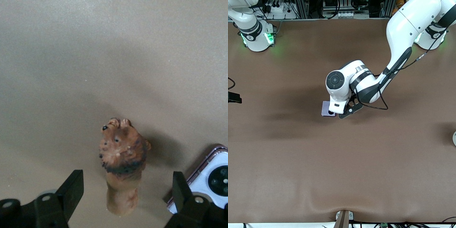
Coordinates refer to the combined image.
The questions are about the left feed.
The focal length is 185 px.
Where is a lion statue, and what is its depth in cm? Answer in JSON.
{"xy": [123, 162], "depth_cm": 11.3}
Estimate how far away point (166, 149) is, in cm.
18.3
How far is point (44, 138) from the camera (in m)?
0.204
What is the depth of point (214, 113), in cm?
16.7
